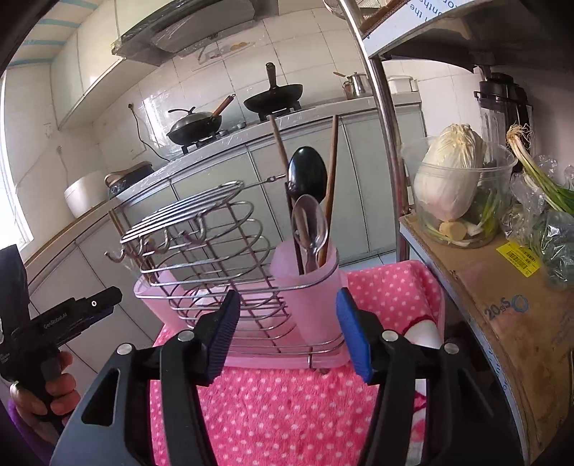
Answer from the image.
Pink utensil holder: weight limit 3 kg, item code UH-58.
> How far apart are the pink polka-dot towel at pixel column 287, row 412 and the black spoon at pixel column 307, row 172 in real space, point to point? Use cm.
~27.3 cm
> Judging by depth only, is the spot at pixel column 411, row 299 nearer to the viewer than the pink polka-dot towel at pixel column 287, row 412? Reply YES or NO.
NO
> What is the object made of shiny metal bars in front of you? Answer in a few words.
A dish drying rack
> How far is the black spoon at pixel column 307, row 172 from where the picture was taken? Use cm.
~18.4 cm
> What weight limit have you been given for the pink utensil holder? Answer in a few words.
3 kg
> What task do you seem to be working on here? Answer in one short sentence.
Handling kitchen utensils at a dish drying rack.
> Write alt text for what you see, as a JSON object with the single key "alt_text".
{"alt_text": "A robot's view of a kitchen with a metal dish rack on a pink dotted cloth, pans on a stove behind it, and a clear bowl of vegetables on the right."}
